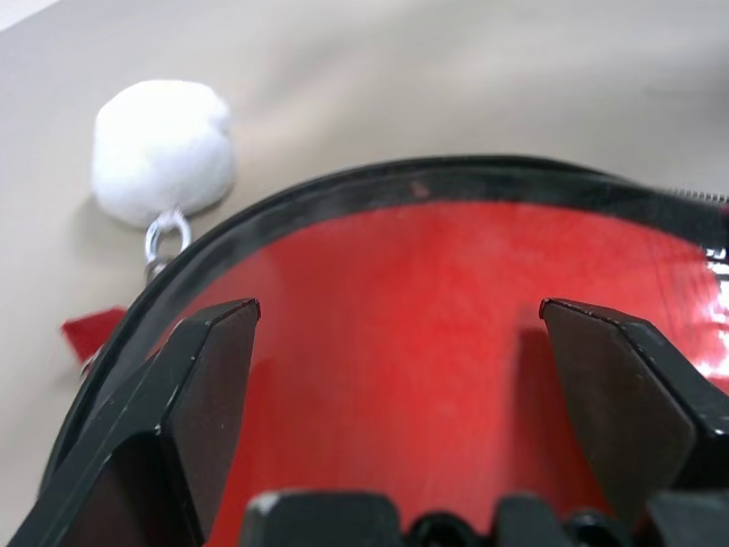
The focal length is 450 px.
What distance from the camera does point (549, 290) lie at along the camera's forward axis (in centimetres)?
12.0

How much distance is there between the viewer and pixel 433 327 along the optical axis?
0.117 m

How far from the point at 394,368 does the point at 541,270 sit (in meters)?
0.051

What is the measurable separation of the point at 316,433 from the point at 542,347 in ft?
0.188

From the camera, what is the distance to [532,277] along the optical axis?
12.3 cm

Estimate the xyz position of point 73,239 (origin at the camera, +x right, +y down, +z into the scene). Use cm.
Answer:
(-12.2, -1.5, 18.6)

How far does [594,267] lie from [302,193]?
0.096m

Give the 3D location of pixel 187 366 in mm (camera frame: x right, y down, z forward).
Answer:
(-26, 13, 67)

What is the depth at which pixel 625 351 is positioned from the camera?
72 millimetres

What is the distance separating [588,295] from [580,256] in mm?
14

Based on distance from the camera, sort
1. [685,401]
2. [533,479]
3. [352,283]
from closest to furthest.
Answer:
1. [685,401]
2. [533,479]
3. [352,283]

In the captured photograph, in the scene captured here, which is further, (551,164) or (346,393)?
(551,164)

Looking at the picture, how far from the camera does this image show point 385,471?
9.6 centimetres

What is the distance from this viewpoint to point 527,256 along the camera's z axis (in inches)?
5.05

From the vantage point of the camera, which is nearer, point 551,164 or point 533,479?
point 533,479

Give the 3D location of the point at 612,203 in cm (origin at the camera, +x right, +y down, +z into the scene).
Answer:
(7.6, -2.2, 13.6)

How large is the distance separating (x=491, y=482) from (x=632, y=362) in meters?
0.040

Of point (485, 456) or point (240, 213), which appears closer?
point (485, 456)

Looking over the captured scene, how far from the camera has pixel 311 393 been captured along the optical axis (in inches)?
4.20

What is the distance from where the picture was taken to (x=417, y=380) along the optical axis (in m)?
0.108

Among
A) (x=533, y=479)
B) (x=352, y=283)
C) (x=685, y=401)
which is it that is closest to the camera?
(x=685, y=401)

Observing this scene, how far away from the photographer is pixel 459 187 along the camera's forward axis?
15.1cm
